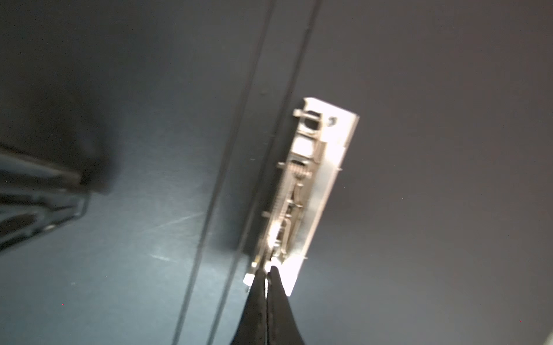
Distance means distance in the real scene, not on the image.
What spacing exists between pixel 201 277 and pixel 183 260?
13mm

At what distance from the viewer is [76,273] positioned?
0.097 m

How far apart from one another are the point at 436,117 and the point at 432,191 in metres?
0.039

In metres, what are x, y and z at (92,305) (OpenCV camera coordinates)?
(-0.101, 0.069, 0.102)

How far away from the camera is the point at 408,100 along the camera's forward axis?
103mm

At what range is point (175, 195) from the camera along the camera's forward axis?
0.315 ft

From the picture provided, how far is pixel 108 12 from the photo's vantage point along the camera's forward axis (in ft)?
0.250

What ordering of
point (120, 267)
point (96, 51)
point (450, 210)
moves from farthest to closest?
point (450, 210)
point (120, 267)
point (96, 51)

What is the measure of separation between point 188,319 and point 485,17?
0.214 metres

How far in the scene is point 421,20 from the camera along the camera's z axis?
0.096 m

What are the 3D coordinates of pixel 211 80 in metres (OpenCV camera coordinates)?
(-0.030, -0.040, 0.088)

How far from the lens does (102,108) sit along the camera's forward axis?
0.273 feet

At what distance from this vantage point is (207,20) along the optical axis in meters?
0.082

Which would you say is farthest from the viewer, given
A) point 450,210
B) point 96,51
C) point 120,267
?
point 450,210

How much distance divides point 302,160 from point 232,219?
47 mm

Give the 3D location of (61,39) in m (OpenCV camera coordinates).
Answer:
(-0.091, -0.053, 0.076)

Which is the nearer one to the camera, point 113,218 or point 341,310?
point 113,218

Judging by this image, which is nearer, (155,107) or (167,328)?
(155,107)

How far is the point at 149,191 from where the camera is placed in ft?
0.308

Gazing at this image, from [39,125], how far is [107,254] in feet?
0.214

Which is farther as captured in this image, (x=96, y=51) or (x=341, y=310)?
(x=341, y=310)

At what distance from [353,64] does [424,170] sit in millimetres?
67

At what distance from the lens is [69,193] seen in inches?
2.83
